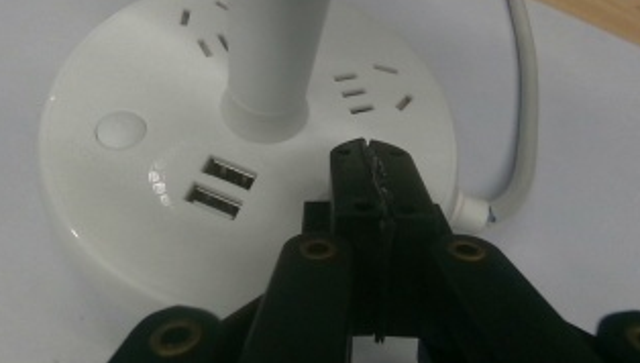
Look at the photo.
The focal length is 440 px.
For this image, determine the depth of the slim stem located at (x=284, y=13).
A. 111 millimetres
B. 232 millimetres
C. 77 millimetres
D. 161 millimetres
C. 77 millimetres
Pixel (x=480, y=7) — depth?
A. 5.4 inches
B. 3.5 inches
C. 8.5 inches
C. 8.5 inches
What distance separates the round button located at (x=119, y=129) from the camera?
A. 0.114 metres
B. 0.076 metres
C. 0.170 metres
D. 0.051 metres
A. 0.114 metres
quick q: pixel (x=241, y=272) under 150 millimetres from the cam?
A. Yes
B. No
A. Yes
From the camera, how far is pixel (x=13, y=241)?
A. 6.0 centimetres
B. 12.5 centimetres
B. 12.5 centimetres
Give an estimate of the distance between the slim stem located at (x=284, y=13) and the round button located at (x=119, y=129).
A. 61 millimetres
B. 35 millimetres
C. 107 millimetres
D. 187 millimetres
A. 61 millimetres
